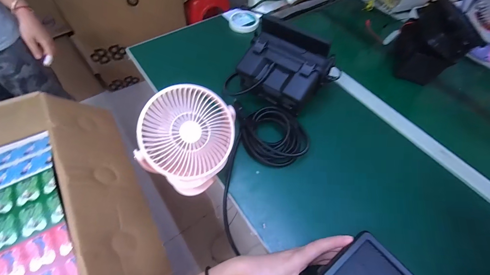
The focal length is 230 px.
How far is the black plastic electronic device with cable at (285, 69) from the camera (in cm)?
51.0
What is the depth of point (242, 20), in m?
0.719
